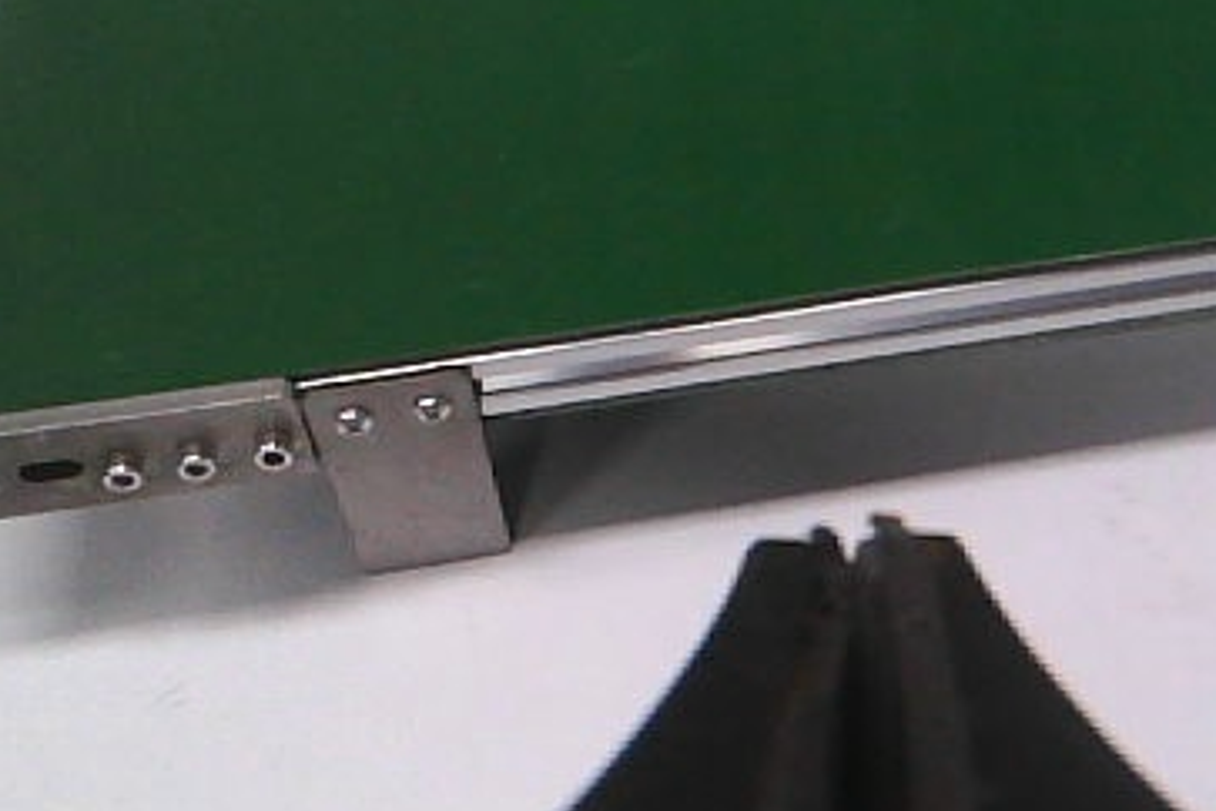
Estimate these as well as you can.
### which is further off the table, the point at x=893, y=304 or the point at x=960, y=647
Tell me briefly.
It's the point at x=960, y=647.

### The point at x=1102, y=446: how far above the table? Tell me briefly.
It's 0.0 centimetres up.

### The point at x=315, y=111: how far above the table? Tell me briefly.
It's 6.9 centimetres up.

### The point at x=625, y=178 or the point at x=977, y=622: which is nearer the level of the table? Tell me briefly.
The point at x=625, y=178 is lower.

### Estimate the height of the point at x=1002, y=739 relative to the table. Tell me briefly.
It's 25.3 centimetres up.

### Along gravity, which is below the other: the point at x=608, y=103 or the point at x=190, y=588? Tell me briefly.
The point at x=190, y=588 is lower.

